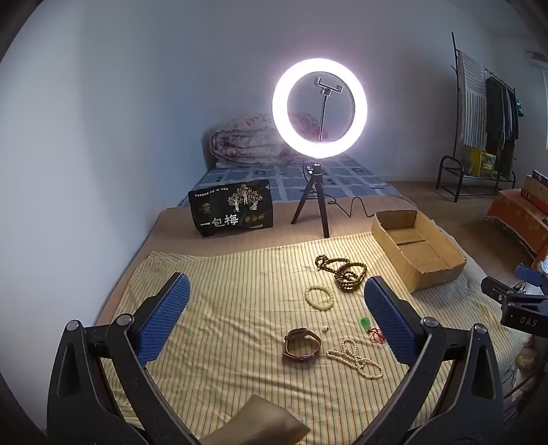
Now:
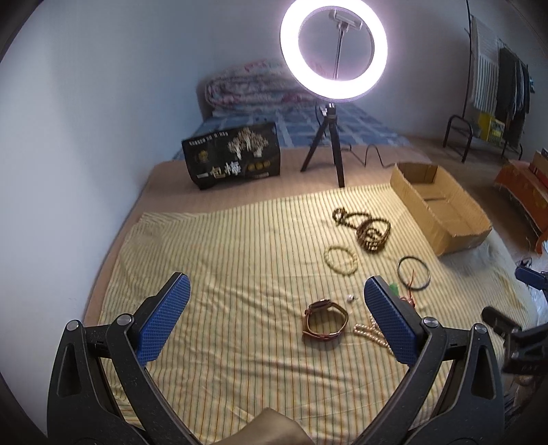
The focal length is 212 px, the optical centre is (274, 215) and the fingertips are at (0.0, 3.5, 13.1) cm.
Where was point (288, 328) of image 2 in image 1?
[271, 351]
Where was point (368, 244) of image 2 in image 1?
[344, 284]
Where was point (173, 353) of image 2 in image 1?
[172, 366]
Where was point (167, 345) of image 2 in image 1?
[167, 358]
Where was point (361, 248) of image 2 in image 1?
[337, 288]
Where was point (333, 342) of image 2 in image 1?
[308, 363]
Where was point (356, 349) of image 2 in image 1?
[328, 370]
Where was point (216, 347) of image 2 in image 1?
[209, 363]
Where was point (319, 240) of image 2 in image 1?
[301, 282]
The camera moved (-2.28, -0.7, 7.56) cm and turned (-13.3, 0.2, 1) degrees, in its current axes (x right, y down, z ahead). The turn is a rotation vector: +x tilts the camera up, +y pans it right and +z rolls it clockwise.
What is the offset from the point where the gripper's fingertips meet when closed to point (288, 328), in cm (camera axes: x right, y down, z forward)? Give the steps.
In image 1: (271, 351)
Lens distortion: too large to triangulate
Depth by eye: about 25.9 cm
Right of the camera: about 2.0 cm
Down from the camera: about 15.3 cm
From the fingertips = (right, down, depth) - fingertips = (2.0, 15.3, 25.9) - (0.0, 3.5, 13.1) = (2.0, 11.8, 12.8) cm
Would the fingertips close on that exact spot? no
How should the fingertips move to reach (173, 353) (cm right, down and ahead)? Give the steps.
In image 1: (172, 366)
Lens distortion: too large to triangulate
Depth by eye: about 22.7 cm
Right of the camera: about -14.2 cm
Down from the camera: about 19.4 cm
From the fingertips = (right, down, depth) - fingertips = (-14.2, 19.4, 22.7) - (0.0, 3.5, 13.1) = (-14.2, 15.9, 9.6) cm
Would the fingertips close on that exact spot? no
